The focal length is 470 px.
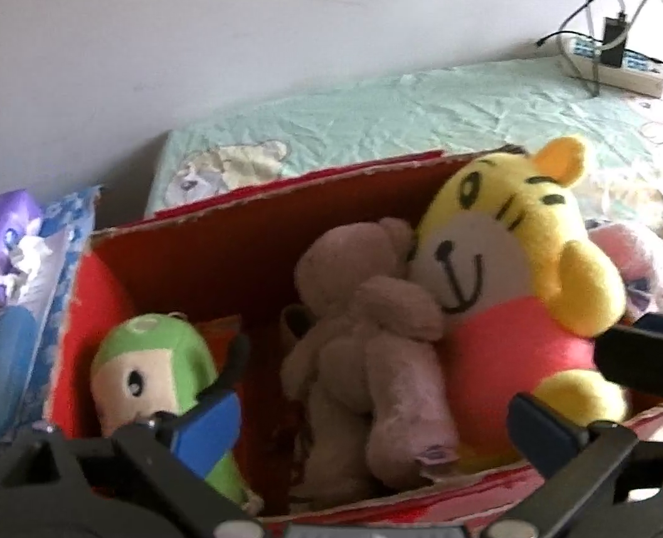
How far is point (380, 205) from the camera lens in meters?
0.29

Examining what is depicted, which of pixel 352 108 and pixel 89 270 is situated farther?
pixel 352 108

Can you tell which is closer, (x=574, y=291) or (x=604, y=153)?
(x=574, y=291)

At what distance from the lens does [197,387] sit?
22.6 cm

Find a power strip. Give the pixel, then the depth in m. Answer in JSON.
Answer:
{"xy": [615, 75], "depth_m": 0.532}

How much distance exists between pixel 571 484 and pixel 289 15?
626 millimetres

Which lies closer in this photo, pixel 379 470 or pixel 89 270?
pixel 379 470

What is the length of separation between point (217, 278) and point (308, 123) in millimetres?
325

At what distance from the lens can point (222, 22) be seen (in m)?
0.55

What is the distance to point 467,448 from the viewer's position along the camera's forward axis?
0.18m

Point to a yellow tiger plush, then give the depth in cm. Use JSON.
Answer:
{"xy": [514, 268], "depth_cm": 20.1}

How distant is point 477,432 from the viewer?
18.4 cm

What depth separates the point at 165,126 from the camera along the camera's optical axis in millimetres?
638

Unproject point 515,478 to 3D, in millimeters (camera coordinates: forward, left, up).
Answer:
(155, -69, -80)

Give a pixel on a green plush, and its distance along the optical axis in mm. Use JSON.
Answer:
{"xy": [150, 362], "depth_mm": 220}

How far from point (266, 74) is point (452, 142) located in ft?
0.94

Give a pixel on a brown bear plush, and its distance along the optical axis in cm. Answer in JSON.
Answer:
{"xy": [364, 331], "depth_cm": 22.7}

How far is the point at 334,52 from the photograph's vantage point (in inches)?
23.76

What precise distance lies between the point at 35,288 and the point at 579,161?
542mm

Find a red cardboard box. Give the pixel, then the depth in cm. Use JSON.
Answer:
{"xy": [251, 243], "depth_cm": 29.7}

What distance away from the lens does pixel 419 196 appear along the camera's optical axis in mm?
289

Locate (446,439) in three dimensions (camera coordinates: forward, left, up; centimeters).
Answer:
(18.4, -4.8, -7.3)
